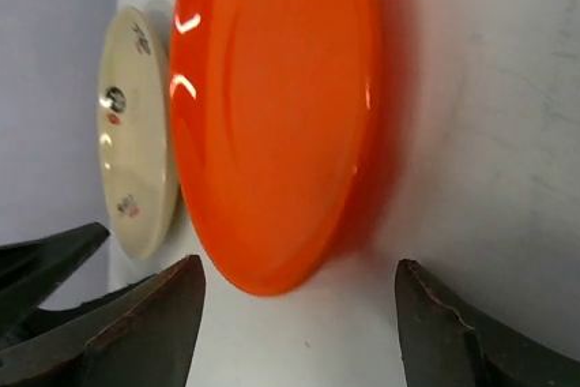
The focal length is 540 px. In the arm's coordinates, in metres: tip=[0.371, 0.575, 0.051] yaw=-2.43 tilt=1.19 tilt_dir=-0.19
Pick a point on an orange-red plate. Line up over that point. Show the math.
Orange-red plate: at (275, 83)
Spot straight below the gripper: (365, 266)
Offset right in the picture ~ -0.043 m
Offset up in the picture ~ 0.059 m
Picture right, in the arm's axes = (cos(yaw), sin(yaw)) = (cos(-2.43), sin(-2.43)) = (-0.757, -0.653)
Picture up, in the arm's axes = (-sin(yaw), cos(yaw)) = (0.653, -0.757)
Move = offset right * picture right + offset up * picture up = -0.043 * (-0.757, -0.653) + 0.059 * (0.653, -0.757) = (0.071, -0.017) m
Target = tip + move = (0.371, 0.575) + (0.071, -0.017) = (0.442, 0.558) m
Length of the move = sqrt(0.071**2 + (-0.017)**2) = 0.073 m
Lined up already (within 0.02 m)? 0.073 >= 0.02, so no
